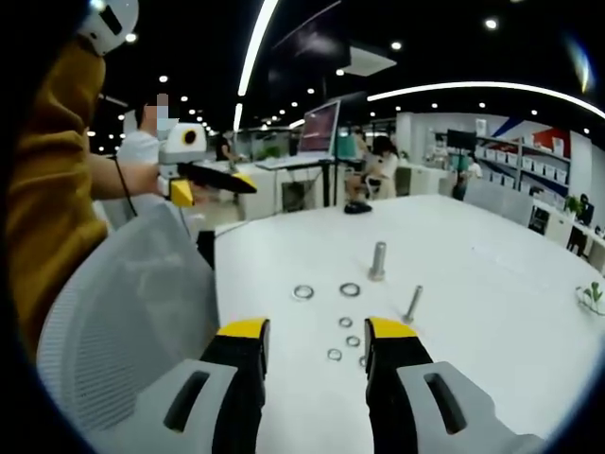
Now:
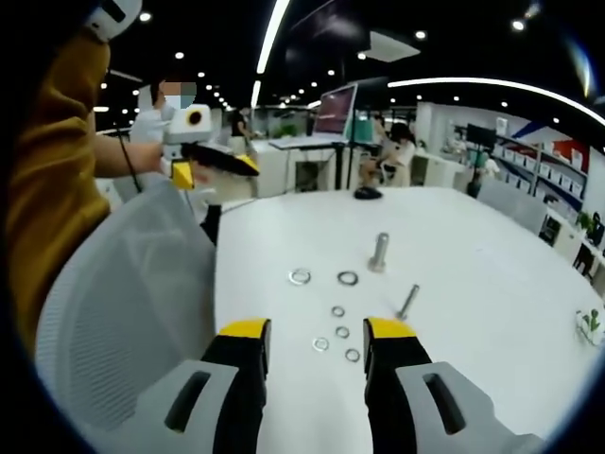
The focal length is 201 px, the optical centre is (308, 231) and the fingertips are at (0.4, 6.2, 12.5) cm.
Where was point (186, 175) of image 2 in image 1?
[186, 192]
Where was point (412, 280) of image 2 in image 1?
[415, 282]
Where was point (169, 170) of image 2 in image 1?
[167, 189]
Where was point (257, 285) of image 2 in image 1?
[260, 304]
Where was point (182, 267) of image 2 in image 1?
[183, 292]
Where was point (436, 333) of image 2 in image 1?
[442, 337]
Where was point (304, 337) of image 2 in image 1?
[311, 349]
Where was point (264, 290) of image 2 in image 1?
[267, 309]
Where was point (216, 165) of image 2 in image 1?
[212, 184]
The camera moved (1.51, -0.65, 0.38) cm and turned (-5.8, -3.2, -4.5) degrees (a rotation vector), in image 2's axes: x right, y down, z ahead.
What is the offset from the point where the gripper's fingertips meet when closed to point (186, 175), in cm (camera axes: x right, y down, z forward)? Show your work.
In image 1: (186, 192)
Lens distortion: too large to triangulate
Depth by eye ≈ 19.2 cm
Right of the camera ≈ -13.9 cm
Down from the camera ≈ -6.4 cm
Offset = (right, down, depth) - fingertips = (-13.9, -6.4, 19.2) - (0.4, 6.2, 12.5) = (-14.3, -12.6, 6.7) cm
Is that point where the fingertips would close? no
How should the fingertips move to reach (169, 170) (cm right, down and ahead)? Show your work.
In image 1: (167, 189)
Lens distortion: too large to triangulate
Depth by eye ≈ 20.8 cm
Right of the camera ≈ -18.2 cm
Down from the camera ≈ -7.9 cm
Offset = (right, down, depth) - fingertips = (-18.2, -7.9, 20.8) - (0.4, 6.2, 12.5) = (-18.6, -14.1, 8.3) cm
Is that point where the fingertips would close? no
